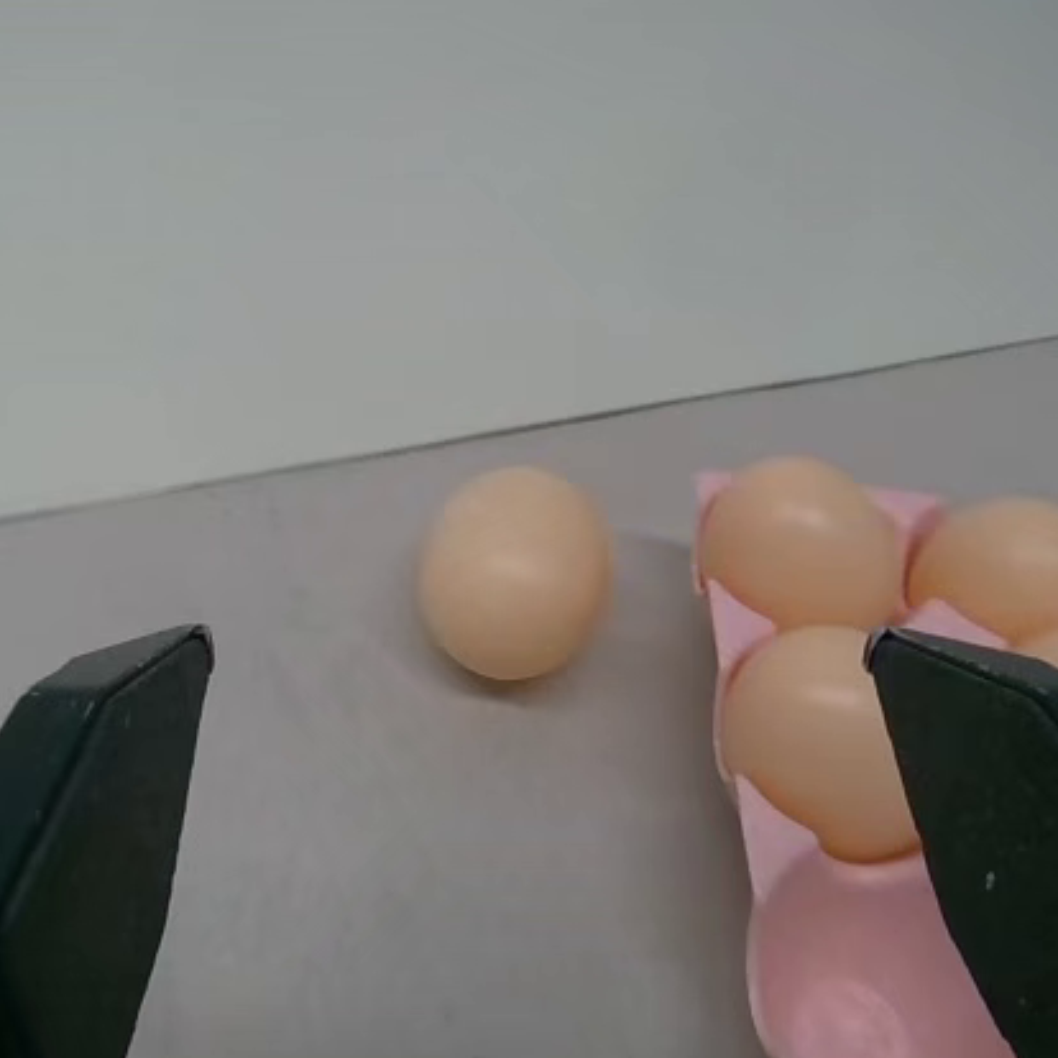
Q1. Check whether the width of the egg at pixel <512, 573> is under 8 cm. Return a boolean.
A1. true

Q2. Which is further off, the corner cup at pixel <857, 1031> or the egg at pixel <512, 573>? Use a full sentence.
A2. For the corner cup at pixel <857, 1031> versus the egg at pixel <512, 573>, the deeper object is the egg.

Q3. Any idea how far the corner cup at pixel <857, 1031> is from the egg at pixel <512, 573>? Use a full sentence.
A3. The 3D distance between the corner cup at pixel <857, 1031> and the egg at pixel <512, 573> comes to 10.0 cm.

